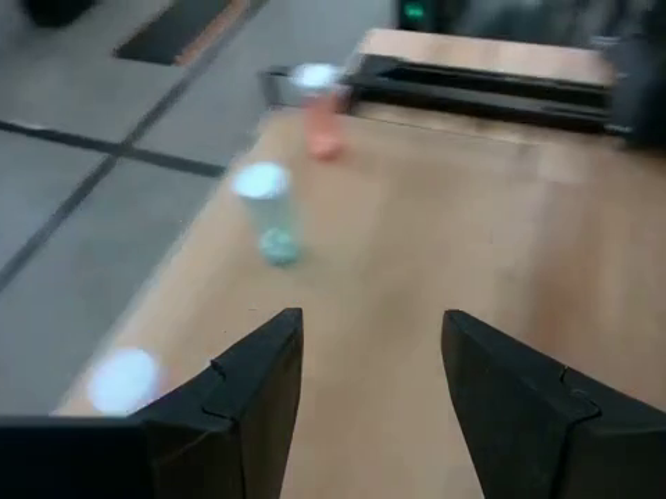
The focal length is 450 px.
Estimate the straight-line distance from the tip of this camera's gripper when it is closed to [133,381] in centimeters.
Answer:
10.7

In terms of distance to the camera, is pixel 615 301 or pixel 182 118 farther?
pixel 182 118

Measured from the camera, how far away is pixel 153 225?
166.4cm

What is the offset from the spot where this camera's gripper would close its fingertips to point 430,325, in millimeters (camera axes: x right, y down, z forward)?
(39, 19, 123)

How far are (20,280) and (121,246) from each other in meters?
0.36

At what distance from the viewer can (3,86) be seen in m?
2.39

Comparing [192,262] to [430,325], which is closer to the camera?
[430,325]

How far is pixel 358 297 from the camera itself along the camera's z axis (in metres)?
0.25

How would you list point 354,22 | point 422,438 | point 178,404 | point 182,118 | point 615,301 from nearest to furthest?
1. point 178,404
2. point 422,438
3. point 615,301
4. point 182,118
5. point 354,22

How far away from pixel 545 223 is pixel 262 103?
1.83 m

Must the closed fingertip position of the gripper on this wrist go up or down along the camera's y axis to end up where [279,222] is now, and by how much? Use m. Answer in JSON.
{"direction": "up", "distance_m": 0.035}

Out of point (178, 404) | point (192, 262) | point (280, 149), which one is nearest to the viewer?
point (178, 404)

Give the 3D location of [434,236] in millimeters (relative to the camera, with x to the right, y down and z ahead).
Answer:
(61, -8, 268)

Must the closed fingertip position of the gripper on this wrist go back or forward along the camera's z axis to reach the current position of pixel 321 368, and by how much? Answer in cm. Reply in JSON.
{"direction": "forward", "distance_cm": 11.5}

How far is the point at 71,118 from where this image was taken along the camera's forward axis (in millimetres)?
2150

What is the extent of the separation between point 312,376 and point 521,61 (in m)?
0.56

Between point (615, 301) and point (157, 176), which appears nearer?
point (615, 301)

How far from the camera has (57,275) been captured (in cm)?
156.8

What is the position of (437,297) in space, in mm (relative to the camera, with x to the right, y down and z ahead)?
(57, 26, 242)

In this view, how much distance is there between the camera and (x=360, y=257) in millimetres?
263

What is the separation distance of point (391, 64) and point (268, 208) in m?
0.46

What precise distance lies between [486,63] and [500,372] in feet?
2.06

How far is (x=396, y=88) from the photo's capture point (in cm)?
58.6

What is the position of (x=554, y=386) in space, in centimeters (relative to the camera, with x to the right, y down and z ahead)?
(3.4, 2.1, 6.8)

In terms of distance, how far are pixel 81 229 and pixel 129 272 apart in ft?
1.10

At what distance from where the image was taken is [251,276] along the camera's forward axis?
263mm

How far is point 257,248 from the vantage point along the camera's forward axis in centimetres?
27.5
